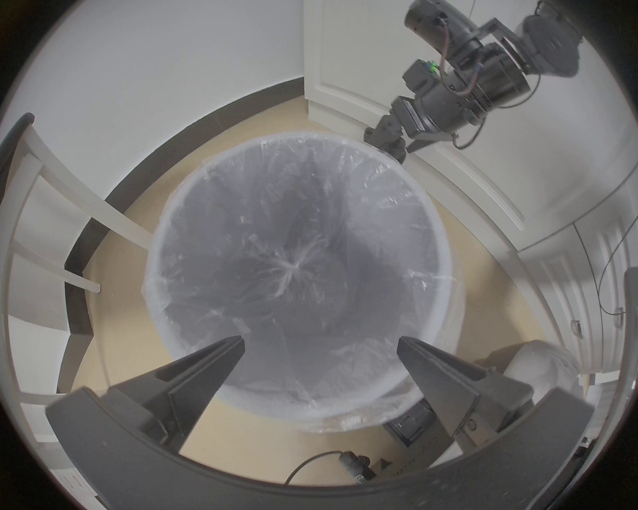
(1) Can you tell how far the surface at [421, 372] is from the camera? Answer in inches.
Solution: 2.5 inches
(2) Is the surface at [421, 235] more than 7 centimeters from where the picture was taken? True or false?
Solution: true
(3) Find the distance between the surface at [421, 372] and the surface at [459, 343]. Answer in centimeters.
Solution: 39.0 centimeters
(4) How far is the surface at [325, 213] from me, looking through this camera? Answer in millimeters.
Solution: 224 millimeters
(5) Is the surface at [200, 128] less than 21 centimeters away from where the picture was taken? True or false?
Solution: false
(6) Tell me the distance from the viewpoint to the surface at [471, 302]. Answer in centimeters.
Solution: 33.2 centimeters
